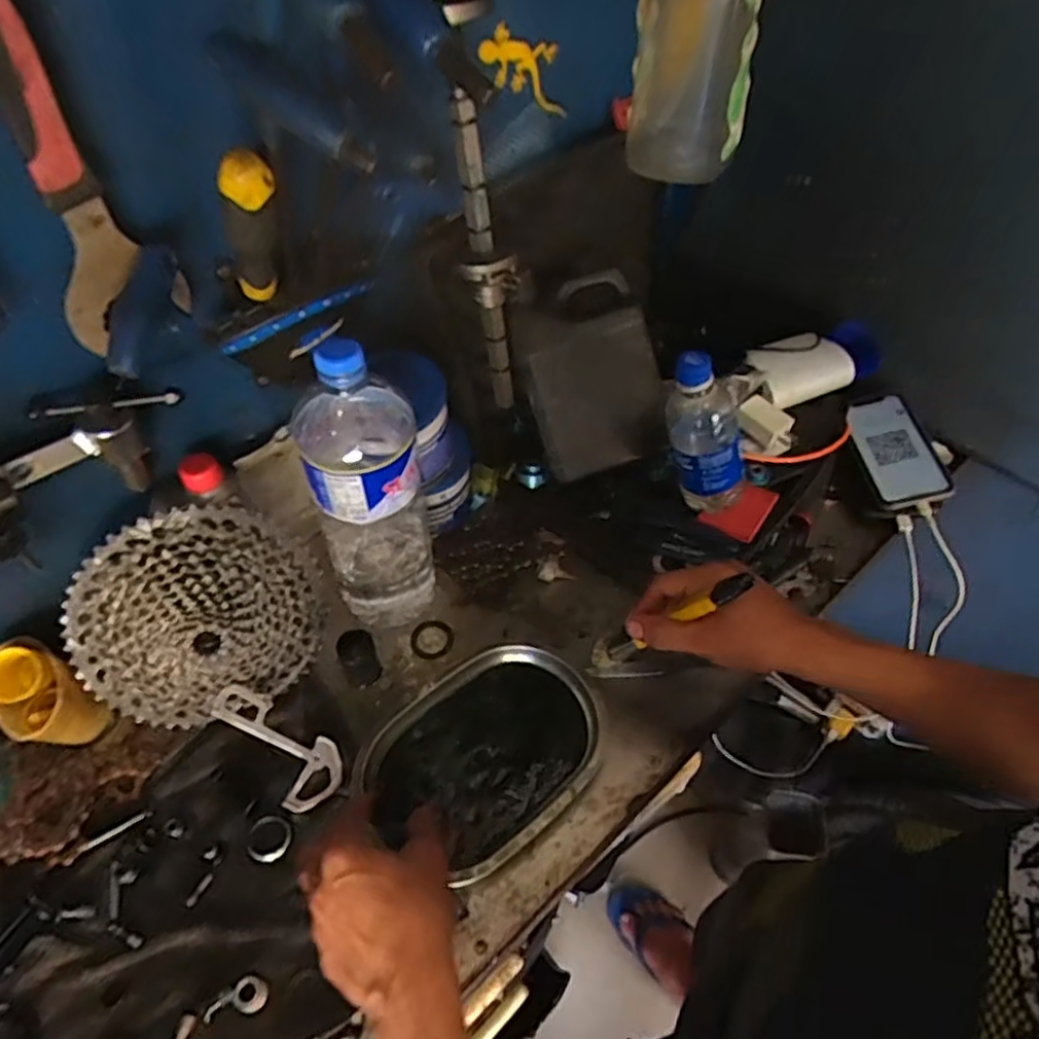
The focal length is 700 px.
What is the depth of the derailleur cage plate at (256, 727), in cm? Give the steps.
Edge pixels: (231, 685), (324, 803)
Real span ≈ 12.8 cm
Span in pixels = √((324 − 231)² + (803 − 685)²) = 150 px
Distance from the camera = focal length × real span ÷ span in pixels = 700 × 12.8 ÷ 150 = 59.7 cm
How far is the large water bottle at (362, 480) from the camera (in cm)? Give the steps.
Edge pixels: (325, 340), (413, 621)
Real span ≈ 24.8 cm
Span in pixels = √((413 − 325)² + (621 − 340)²) = 294 px
Distance from the camera = focal length × real span ÷ span in pixels = 700 × 24.8 ÷ 294 = 59.0 cm
